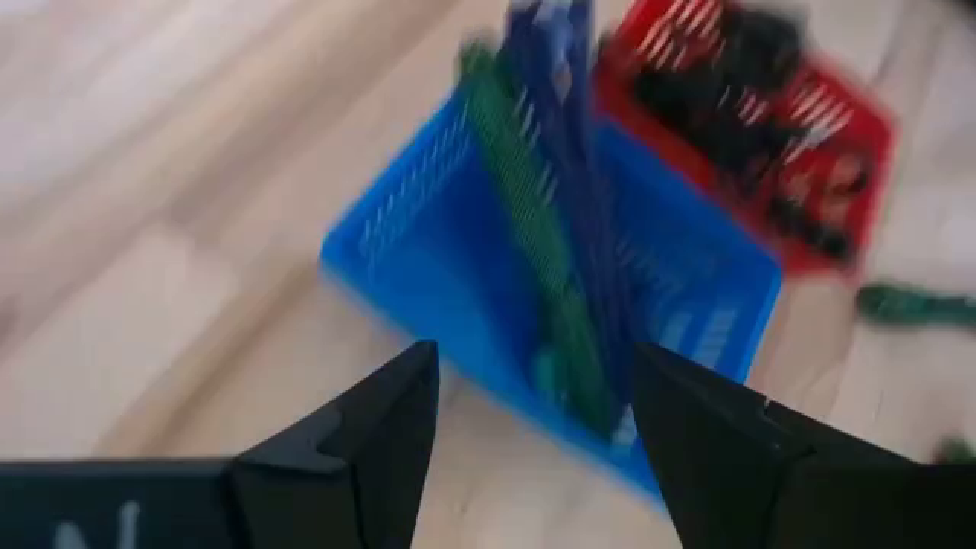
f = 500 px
Question: Figure out if the end effector must move up or down in its own image frame to point at the red basket at (821,101).
[A] down
[B] up
Answer: [B] up

Question: Which direction and how far sideways to align the fingertips with the blue basket at (418,249)?
[A] right by 4 centimeters
[B] left by 4 centimeters
Answer: [B] left by 4 centimeters

Question: Does the red basket at (821,101) sit on the left-hand side of the gripper in this picture?
[A] Yes
[B] No
Answer: [B] No

